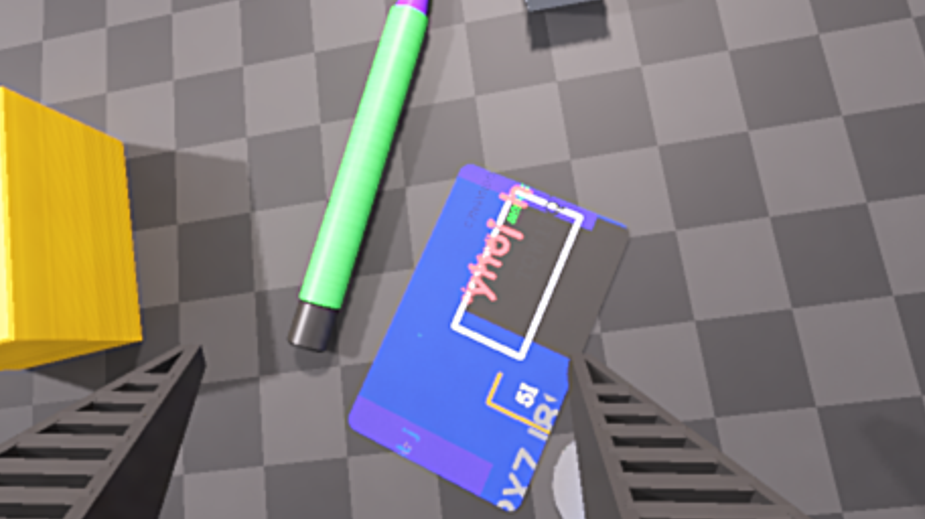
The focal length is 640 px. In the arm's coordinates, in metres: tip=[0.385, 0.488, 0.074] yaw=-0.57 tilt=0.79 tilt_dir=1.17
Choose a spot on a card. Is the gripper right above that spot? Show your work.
Card: pixel (489, 333)
Spot straight below the gripper: (456, 351)
Gap right in the picture: about 0.010 m
Gap up in the picture: about 0.005 m
Picture right, in the arm's axes = (cos(yaw), sin(yaw)) = (cos(-0.57), sin(-0.57)) = (0.842, -0.540)
Picture up, in the arm's axes = (-sin(yaw), cos(yaw)) = (0.540, 0.842)
Move = gap right * picture right + gap up * picture up = 0.010 * (0.842, -0.540) + 0.005 * (0.540, 0.842) = (0.011, -0.001) m
Goal = tip + move = (0.385, 0.488) + (0.011, -0.001) = (0.396, 0.487) m
Length of the move = sqrt(0.011^2 + (-0.001)^2) = 0.011 m
Lined up (within 0.02 m)? 0.011 < 0.02, so yes
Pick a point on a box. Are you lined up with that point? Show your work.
Box: pixel (25, 238)
Spot straight below the gripper: (456, 351)
Gap right in the picture: about -0.107 m
Gap up in the picture: about 0.026 m
Picture right, in the arm's axes = (cos(yaw), sin(yaw)) = (cos(-0.57), sin(-0.57)) = (0.842, -0.540)
Picture up, in the arm's axes = (-sin(yaw), cos(yaw)) = (0.540, 0.842)
Move = gap right * picture right + gap up * picture up = -0.107 * (0.842, -0.540) + 0.026 * (0.540, 0.842) = (-0.076, 0.080) m
Goal = tip + move = (0.385, 0.488) + (-0.076, 0.080) = (0.309, 0.568) m
Length of the move = sqrt((-0.076)^2 + 0.080^2) = 0.110 m
Lined up (within 0.02 m)? 0.110 >= 0.02, so no
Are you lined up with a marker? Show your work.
Marker: pixel (362, 165)
Spot straight below the gripper: (456, 351)
Gap right in the picture: about -0.027 m
Gap up in the picture: about 0.054 m
Picture right, in the arm's axes = (cos(yaw), sin(yaw)) = (cos(-0.57), sin(-0.57)) = (0.842, -0.540)
Picture up, in the arm's axes = (-sin(yaw), cos(yaw)) = (0.540, 0.842)
Move = gap right * picture right + gap up * picture up = -0.027 * (0.842, -0.540) + 0.054 * (0.540, 0.842) = (0.006, 0.060) m
Goal = tip + move = (0.385, 0.488) + (0.006, 0.060) = (0.391, 0.548) m
Length of the move = sqrt(0.006^2 + 0.060^2) = 0.060 m
Lined up (within 0.02 m)? 0.060 >= 0.02, so no
